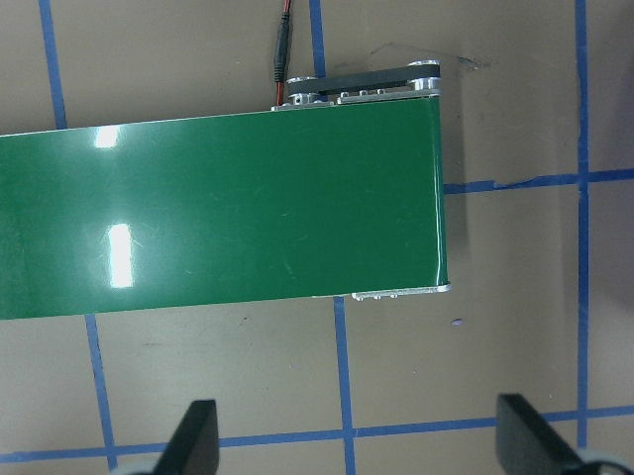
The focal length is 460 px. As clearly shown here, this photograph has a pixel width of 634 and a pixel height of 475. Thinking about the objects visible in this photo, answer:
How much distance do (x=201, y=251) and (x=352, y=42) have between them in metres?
0.229

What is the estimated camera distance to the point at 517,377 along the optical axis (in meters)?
0.459

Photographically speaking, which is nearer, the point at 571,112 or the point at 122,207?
the point at 122,207

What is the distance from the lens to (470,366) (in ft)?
1.499

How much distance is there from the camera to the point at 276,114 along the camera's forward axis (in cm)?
35.1

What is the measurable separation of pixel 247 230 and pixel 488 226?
23.0 centimetres

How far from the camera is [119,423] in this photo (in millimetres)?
466

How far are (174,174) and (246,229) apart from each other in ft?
0.228

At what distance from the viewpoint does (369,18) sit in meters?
0.409

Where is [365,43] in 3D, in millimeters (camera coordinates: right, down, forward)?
(38, -173, 413)

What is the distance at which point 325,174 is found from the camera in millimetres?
358

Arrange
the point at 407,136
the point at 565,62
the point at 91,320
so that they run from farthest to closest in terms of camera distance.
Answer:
the point at 91,320
the point at 565,62
the point at 407,136

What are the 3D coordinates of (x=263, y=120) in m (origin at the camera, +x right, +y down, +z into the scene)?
(-0.046, -0.088, 0.351)

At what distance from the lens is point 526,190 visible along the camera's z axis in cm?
43.2

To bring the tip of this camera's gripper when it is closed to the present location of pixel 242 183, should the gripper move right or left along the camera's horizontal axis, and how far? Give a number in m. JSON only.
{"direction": "left", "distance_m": 0.074}

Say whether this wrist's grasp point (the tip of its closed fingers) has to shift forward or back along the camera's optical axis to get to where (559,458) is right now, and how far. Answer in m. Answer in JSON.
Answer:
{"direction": "back", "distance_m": 0.050}

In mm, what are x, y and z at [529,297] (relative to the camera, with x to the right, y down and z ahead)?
(202, 61, 447)

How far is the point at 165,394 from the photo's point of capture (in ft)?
1.512

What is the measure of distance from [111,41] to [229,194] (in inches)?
7.58

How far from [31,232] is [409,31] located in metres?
0.362

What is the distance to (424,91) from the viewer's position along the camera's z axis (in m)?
0.354

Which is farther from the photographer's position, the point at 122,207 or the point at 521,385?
the point at 521,385

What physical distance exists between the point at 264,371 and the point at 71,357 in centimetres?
19.3

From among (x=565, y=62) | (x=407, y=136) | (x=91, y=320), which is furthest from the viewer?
(x=91, y=320)

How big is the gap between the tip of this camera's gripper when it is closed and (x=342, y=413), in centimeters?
32.8

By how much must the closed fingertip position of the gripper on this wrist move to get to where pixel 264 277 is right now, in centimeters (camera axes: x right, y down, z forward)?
(-5.7, -2.5, 20.9)
